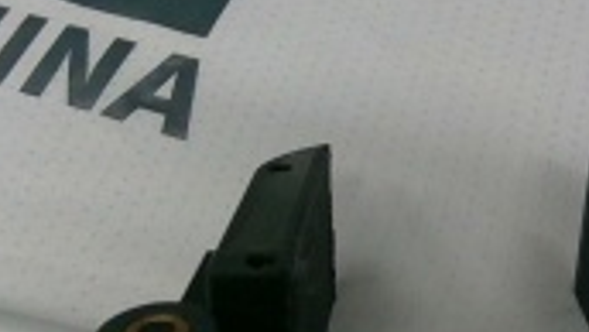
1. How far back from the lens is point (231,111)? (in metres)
About 0.132 m
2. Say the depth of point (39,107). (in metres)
About 0.137 m
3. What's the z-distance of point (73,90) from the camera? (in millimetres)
About 138 mm
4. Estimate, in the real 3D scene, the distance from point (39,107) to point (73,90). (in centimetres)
About 0.6 cm
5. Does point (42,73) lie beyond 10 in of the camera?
No
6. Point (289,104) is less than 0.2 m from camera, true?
Yes
